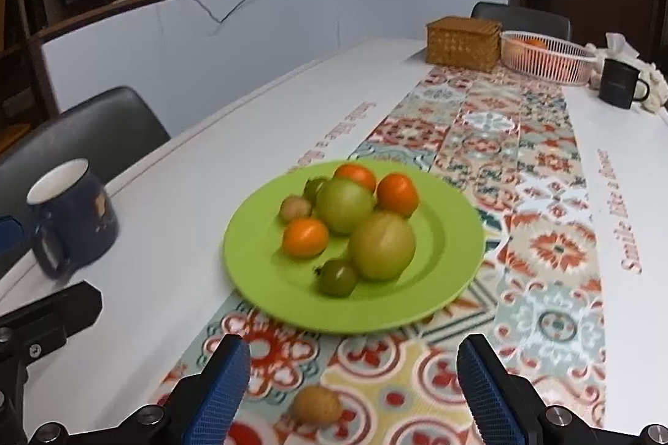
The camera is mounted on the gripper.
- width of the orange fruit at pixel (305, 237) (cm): 4
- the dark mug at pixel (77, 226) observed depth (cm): 29
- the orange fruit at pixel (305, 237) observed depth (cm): 29
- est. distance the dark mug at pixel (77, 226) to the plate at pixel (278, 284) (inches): 8
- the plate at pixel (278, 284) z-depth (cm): 28
